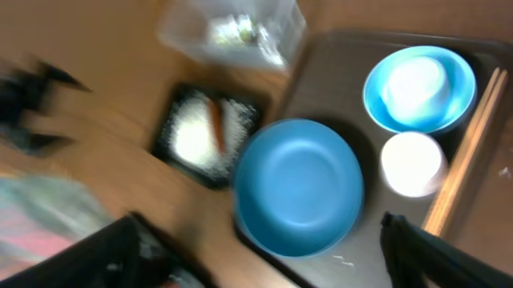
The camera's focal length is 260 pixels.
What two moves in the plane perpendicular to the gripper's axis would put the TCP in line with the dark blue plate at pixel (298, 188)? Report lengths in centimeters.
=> Right by 6.9 cm, down by 16.7 cm
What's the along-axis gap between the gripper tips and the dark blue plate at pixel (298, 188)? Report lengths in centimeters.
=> Around 27.6 cm
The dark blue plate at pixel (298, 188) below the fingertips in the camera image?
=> No
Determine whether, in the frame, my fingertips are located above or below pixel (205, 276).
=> Above
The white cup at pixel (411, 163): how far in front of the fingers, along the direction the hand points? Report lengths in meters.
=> Around 0.167 m
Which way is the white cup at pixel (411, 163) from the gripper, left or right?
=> Right
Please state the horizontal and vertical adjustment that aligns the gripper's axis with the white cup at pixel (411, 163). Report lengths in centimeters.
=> Right by 16.4 cm, down by 6.1 cm
